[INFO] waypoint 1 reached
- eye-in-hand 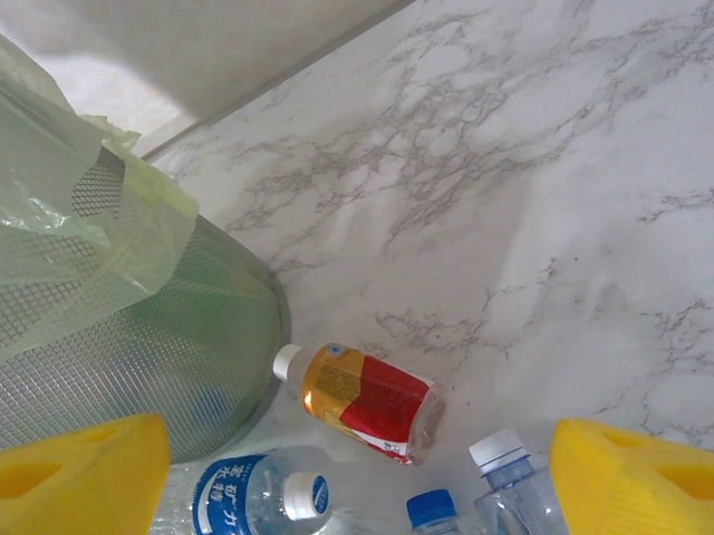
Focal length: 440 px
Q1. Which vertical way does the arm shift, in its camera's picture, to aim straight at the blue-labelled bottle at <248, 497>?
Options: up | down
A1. down

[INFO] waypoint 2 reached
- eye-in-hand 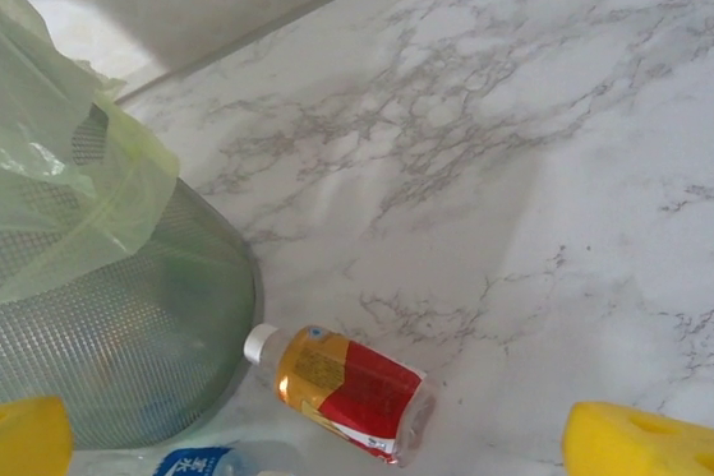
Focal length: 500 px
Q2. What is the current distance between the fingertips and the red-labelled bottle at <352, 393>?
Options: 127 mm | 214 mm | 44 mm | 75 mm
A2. 214 mm

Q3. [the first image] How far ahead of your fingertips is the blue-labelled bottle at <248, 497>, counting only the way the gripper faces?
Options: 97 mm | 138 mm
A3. 138 mm

